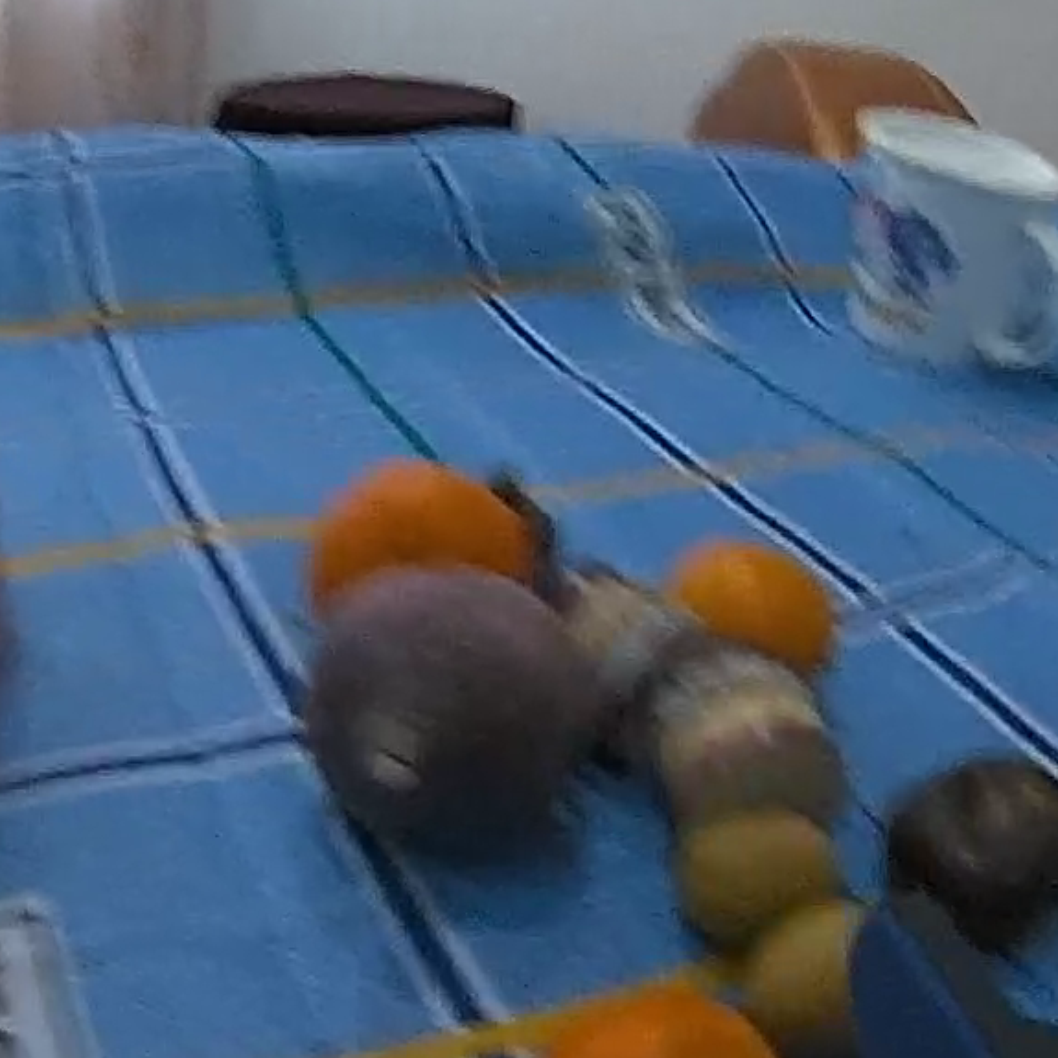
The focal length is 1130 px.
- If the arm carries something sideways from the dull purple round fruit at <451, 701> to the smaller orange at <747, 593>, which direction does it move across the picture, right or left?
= right
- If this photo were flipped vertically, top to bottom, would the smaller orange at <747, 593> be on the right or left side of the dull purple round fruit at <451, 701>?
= right
